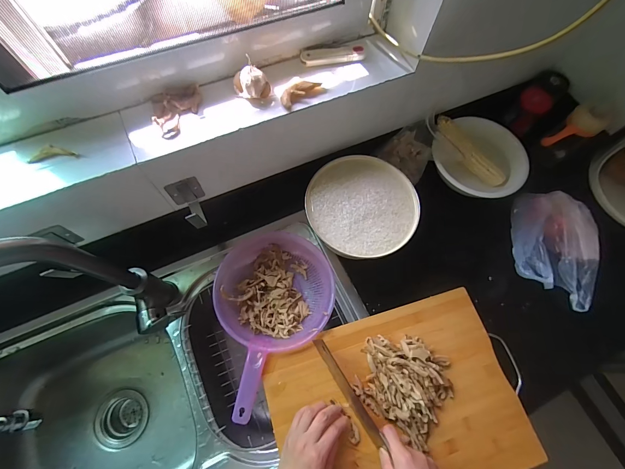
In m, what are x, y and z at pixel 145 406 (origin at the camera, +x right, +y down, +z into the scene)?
(-0.365, 0.377, 0.669)

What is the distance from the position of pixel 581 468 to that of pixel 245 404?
1.521 m

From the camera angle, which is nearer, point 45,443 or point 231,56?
point 231,56

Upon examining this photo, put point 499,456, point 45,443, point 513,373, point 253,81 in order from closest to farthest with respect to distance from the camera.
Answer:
point 253,81, point 499,456, point 513,373, point 45,443

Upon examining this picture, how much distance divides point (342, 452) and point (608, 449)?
1.401 m

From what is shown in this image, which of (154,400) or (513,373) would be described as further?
(154,400)

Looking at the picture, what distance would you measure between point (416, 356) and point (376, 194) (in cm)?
28.1

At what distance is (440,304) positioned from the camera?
1.833 ft

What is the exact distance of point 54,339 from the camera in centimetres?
66.1

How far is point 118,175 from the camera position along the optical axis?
0.460 metres

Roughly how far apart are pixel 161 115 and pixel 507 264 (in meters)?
0.650

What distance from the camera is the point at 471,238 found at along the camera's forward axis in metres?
0.633

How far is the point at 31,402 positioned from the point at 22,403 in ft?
0.051

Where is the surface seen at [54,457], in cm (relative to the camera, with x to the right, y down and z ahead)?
(-52.2, 45.1, 61.9)

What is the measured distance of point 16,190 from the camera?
0.416 metres

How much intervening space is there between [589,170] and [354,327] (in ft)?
2.129

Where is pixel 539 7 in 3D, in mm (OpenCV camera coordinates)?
(360, -360, 485)

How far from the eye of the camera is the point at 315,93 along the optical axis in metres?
0.462

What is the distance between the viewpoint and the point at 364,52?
0.494m

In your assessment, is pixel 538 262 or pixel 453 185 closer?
pixel 538 262

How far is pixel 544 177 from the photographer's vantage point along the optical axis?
72.2 cm

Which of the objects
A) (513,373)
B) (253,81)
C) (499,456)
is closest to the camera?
(253,81)

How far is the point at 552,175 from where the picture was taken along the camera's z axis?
715 mm
